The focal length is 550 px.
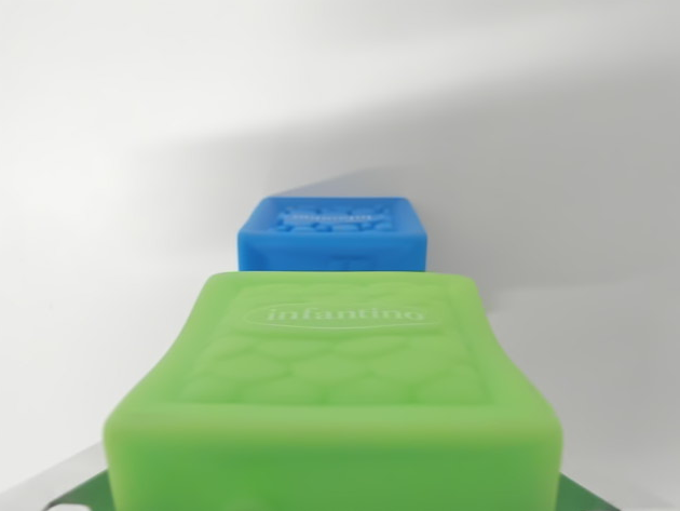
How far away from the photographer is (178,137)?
19.3 cm

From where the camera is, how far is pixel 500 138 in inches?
7.59

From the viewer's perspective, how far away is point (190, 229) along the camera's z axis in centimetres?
20.3

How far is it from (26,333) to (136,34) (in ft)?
0.40

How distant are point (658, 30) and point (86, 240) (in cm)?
21.3

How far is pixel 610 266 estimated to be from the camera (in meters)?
0.20

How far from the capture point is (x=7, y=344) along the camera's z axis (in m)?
0.21

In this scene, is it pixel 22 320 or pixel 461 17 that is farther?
pixel 22 320

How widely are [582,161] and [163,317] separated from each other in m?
0.17

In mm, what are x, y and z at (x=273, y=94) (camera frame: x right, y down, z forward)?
(-23, -55, 189)

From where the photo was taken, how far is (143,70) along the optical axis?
18.7cm

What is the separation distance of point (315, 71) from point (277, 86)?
14 millimetres

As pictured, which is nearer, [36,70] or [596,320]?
[36,70]

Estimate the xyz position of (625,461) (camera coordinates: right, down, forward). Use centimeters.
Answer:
(11.9, 8.6, 22.8)

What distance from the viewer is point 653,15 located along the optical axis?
18.1 centimetres

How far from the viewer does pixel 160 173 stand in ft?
0.65

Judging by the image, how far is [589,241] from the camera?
20.3 cm

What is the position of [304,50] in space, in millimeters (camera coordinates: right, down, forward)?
(-12, -69, 185)

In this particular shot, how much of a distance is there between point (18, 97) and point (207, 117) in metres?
0.06

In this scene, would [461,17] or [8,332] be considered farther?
[8,332]

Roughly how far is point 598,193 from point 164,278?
16.3 cm
